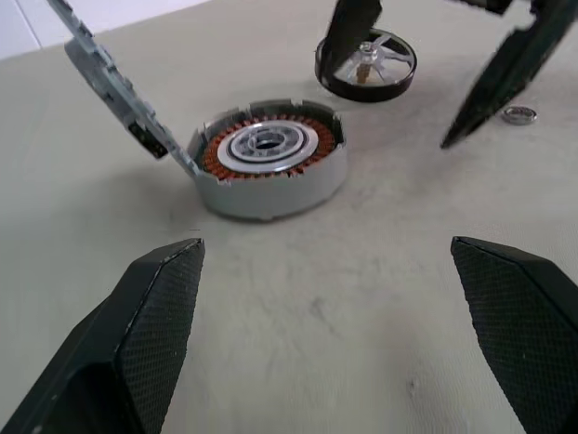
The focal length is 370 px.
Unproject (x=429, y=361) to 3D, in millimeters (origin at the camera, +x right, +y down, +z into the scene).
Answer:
(45, 46, 115)

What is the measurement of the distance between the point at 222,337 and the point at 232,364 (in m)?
0.011

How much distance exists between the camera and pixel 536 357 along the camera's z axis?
6.8 cm

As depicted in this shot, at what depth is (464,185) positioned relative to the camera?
0.176 metres

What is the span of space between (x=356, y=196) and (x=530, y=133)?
0.111m

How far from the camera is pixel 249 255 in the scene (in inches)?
6.30

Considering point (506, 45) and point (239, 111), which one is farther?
point (239, 111)

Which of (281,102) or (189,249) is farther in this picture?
(281,102)

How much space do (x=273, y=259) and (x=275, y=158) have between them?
4.7cm

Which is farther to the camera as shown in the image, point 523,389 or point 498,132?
point 498,132

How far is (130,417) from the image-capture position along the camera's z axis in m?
0.060

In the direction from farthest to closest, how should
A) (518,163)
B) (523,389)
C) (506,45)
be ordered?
(518,163)
(506,45)
(523,389)

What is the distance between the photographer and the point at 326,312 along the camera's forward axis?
0.442 feet

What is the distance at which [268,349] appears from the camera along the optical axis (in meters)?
0.125

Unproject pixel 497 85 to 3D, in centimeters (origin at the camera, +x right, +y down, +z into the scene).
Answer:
(8.2, -5.2, 14.3)

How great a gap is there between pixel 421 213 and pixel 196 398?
0.119 m

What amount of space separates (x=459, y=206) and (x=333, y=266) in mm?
67

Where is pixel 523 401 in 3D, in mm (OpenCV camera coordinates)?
(47, 37, 72)

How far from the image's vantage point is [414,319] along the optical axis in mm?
127

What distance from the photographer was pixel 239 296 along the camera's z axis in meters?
0.143

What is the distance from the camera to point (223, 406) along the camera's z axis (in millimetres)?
111

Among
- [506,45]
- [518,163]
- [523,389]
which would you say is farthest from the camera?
[518,163]

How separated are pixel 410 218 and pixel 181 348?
0.117 m
